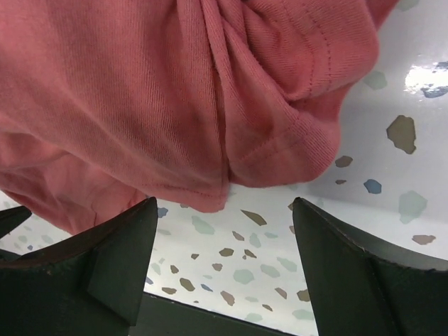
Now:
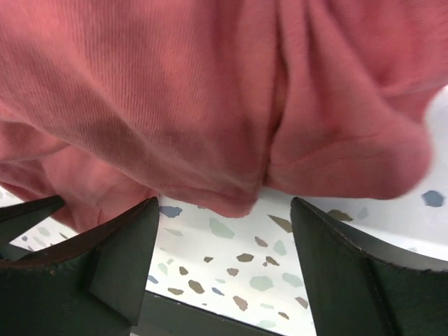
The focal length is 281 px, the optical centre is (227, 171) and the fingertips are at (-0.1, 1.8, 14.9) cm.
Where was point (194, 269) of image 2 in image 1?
[184, 267]
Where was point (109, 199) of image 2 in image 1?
[102, 202]
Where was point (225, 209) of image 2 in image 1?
[201, 205]
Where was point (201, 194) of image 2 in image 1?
[178, 192]
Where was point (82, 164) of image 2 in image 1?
[77, 171]
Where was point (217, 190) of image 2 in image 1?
[191, 188]
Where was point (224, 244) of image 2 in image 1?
[206, 240]
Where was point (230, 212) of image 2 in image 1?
[206, 207]
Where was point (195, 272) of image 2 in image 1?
[185, 269]
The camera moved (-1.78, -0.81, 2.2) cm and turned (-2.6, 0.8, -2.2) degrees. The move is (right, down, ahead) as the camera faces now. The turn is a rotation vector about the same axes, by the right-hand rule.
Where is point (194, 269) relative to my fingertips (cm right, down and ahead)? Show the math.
Match in image 1: (184, 267)
Lens distortion: small
With the camera's turn undone = (184, 267) rotated by (2.6, -0.8, 2.2) degrees = (177, 251)
Shift in y = 251 − 269 = -18 px
Pixels from centre = 251 − 171 = 80 px
Depth = (focal length × move down − pixels from centre × move ahead) ÷ shift = (281 × (-0.81) − 80 × 2.2) ÷ (-18) = (-227.61 − 176) ÷ (-18) = -403.61 ÷ (-18) = 22.4 cm
Right of the camera = (x − centre x) × depth ÷ focal length = (194 − 227) × 22.4 ÷ 281 = -2.6 cm
Down from the camera = (y − centre y) × depth ÷ focal length = (269 − 171) × 22.4 ÷ 281 = 7.8 cm
Offset = (right, down, depth) − fingertips = (-2.6, 7.8, 22.4) − (-0.1, 1.8, 14.9) = (-2.5, 6.0, 7.5) cm
Would the fingertips close on that exact spot? no
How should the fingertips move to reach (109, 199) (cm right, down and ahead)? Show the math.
Match in image 1: (102, 202)
Lens distortion: small
With the camera's turn undone = (102, 202) rotated by (2.6, -0.8, 2.2) degrees = (97, 184)
Shift in y = 184 − 199 = -15 px
Pixels from centre = 184 − 171 = 13 px
Depth = (focal length × move down − pixels from centre × move ahead) ÷ shift = (281 × (-0.81) − 13 × 2.2) ÷ (-15) = (-227.61 − 28.6) ÷ (-15) = -256.21 ÷ (-15) = 17.1 cm
Right of the camera = (x − centre x) × depth ÷ focal length = (109 − 227) × 17.1 ÷ 281 = -7.2 cm
Down from the camera = (y − centre y) × depth ÷ focal length = (199 − 171) × 17.1 ÷ 281 = 1.7 cm
Offset = (right, down, depth) − fingertips = (-7.2, 1.7, 17.1) − (-0.1, 1.8, 14.9) = (-7.1, -0.1, 2.2) cm
Would the fingertips close on that exact spot? no
